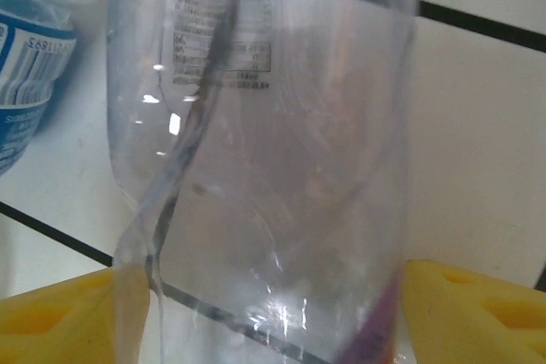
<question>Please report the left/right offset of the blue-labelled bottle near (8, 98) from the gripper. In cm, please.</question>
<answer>Approximately 6.2 cm left.</answer>
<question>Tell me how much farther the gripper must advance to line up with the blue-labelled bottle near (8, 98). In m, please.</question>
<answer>Estimated 0.012 m.</answer>
